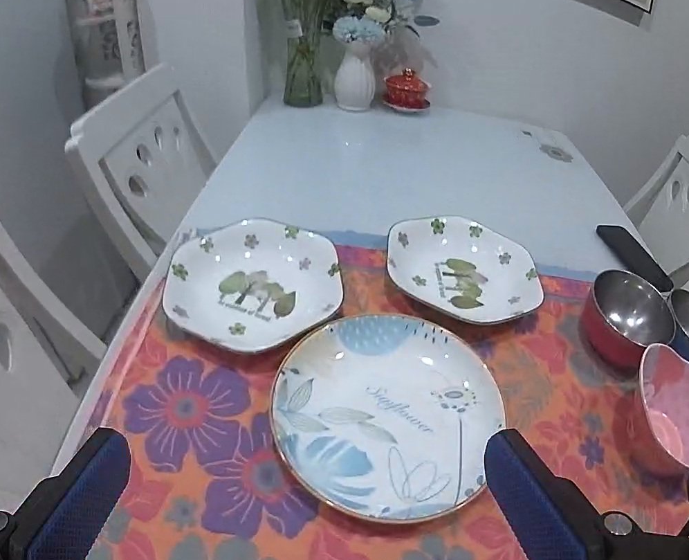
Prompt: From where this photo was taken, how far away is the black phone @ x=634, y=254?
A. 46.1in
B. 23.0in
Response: B

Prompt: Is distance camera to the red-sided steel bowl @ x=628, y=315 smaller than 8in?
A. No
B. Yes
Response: A

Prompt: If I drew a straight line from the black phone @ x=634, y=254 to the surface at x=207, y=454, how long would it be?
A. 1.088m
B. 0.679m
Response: B

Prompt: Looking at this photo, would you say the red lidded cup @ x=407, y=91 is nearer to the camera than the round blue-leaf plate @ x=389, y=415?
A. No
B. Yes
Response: A

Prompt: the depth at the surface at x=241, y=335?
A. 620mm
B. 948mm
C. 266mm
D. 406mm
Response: D

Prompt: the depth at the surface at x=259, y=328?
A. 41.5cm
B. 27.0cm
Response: A

